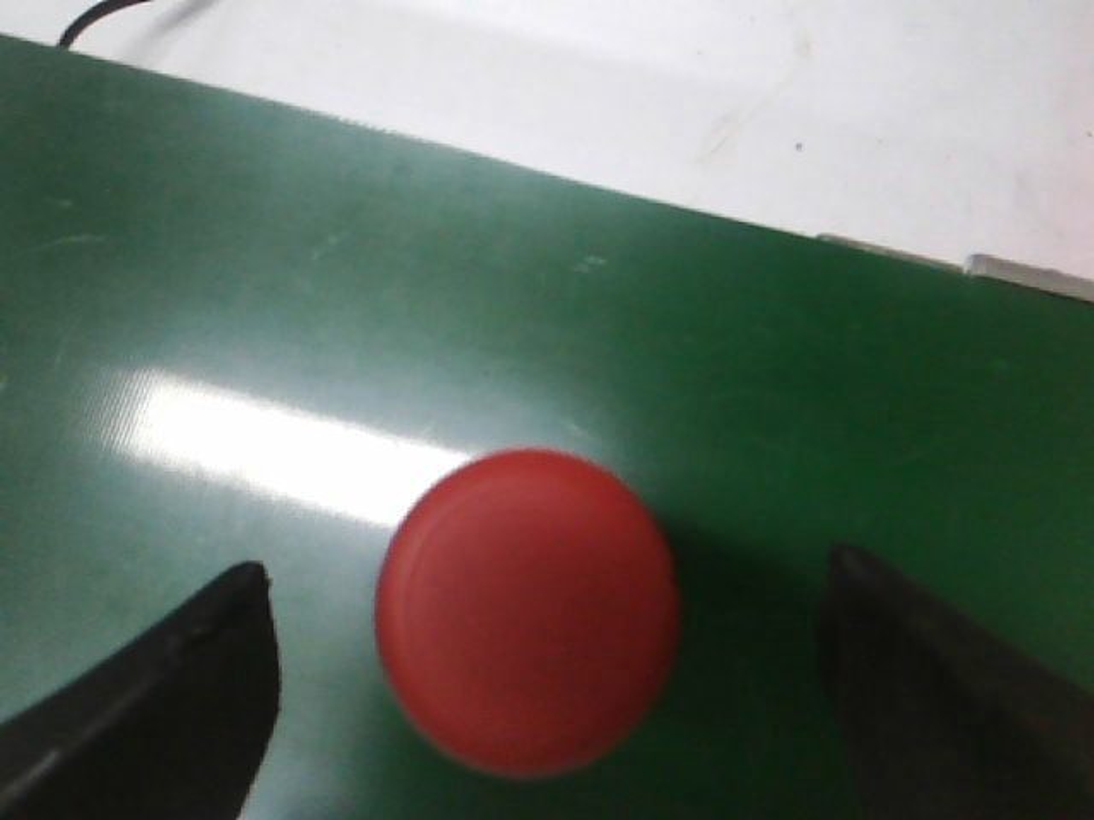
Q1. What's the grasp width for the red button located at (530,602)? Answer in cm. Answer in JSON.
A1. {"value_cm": 3.7}

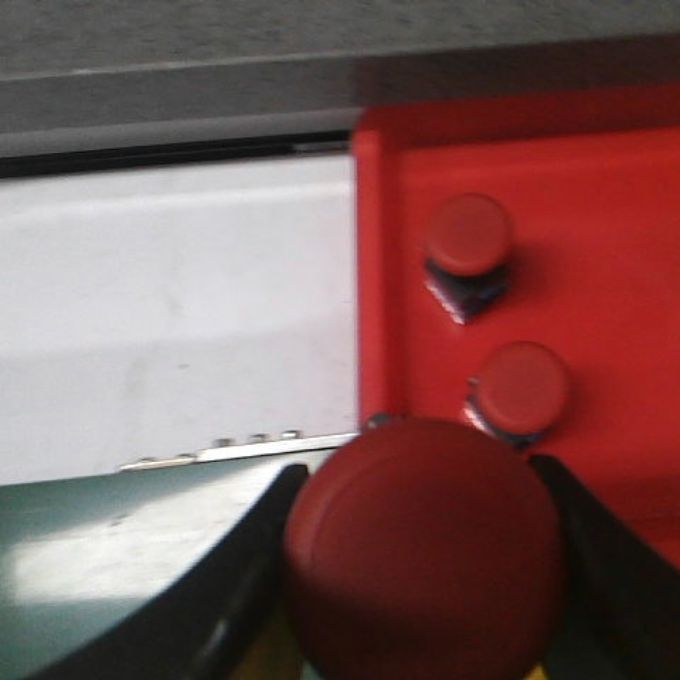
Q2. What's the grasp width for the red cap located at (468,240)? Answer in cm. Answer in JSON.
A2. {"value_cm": 3.6}

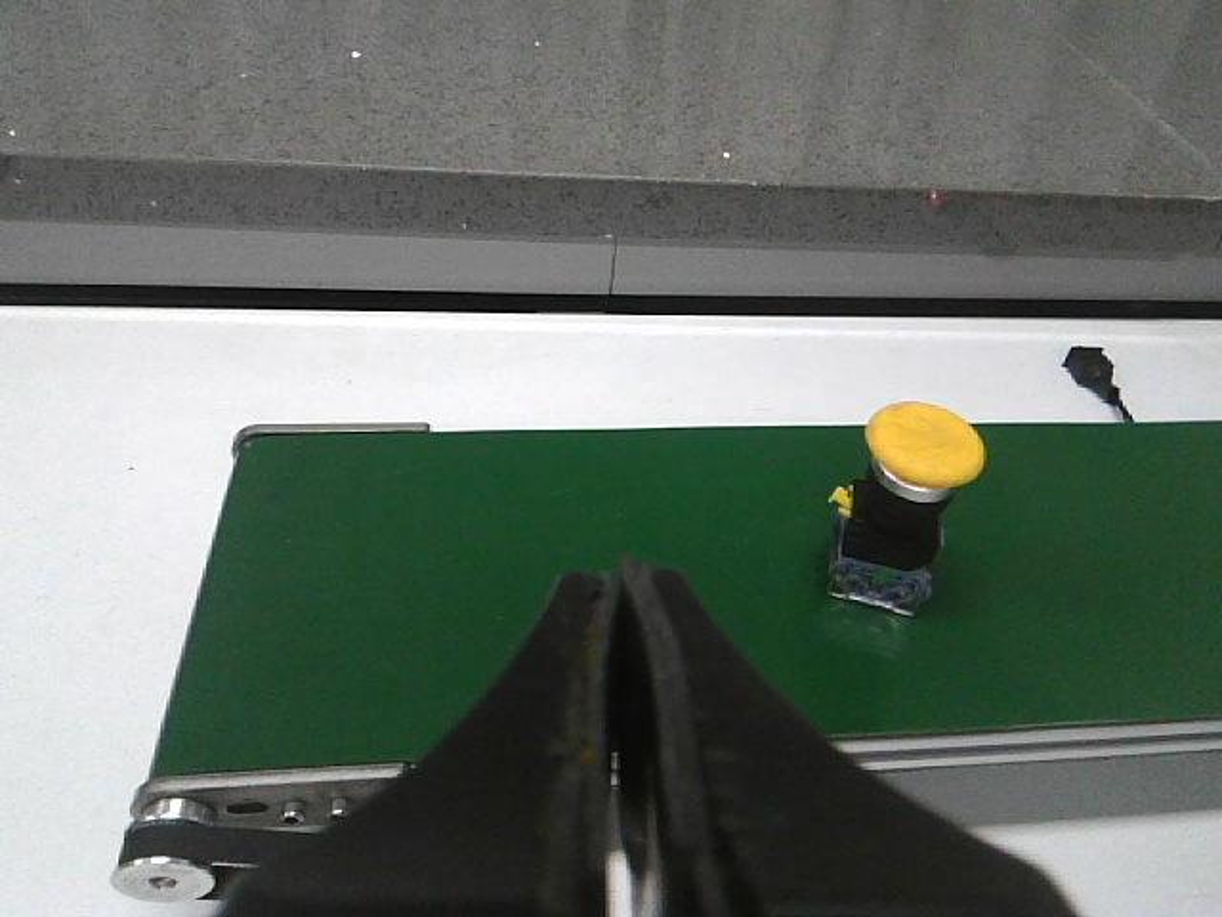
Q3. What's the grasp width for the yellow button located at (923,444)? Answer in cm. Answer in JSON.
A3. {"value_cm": 3.8}

